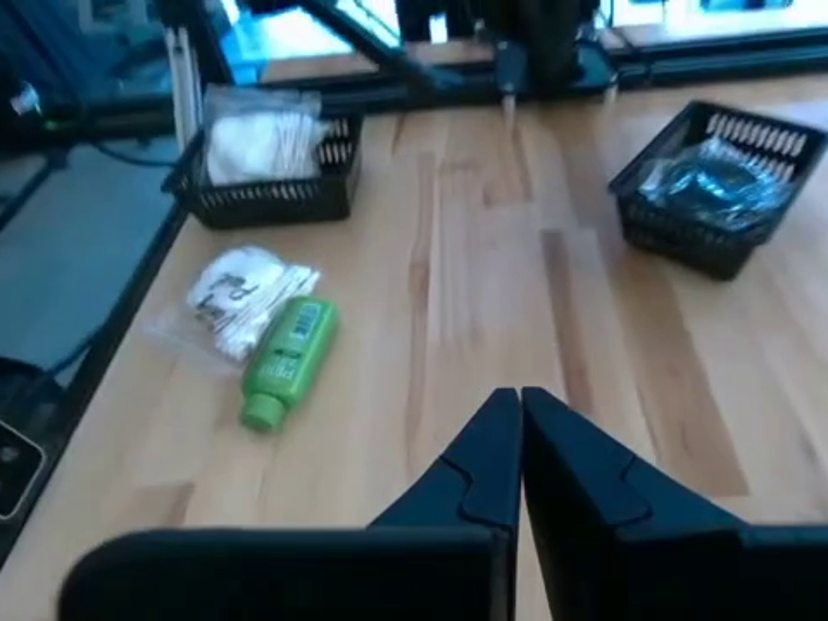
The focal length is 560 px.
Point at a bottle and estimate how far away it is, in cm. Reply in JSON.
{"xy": [280, 376], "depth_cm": 34.2}
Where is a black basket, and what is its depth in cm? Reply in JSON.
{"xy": [785, 145], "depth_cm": 44.1}
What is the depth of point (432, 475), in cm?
7.0
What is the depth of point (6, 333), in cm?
159.4
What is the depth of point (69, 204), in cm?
206.5
